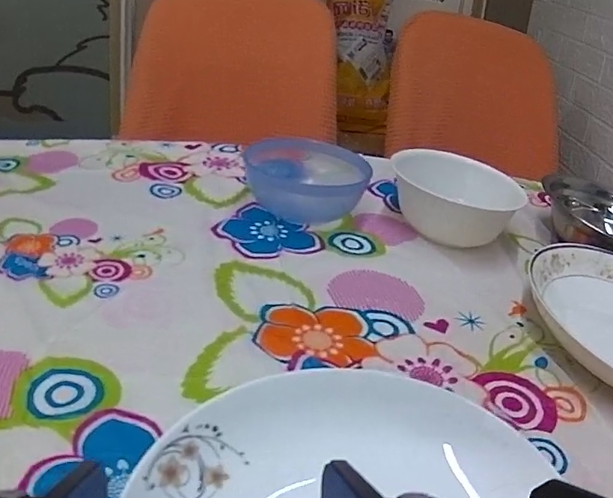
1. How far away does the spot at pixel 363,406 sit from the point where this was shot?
22.7 cm.
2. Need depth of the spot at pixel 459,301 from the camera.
36.8 cm.
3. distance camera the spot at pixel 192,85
92.1 cm.
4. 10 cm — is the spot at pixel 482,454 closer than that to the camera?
No.
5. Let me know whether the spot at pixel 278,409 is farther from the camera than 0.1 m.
Yes.
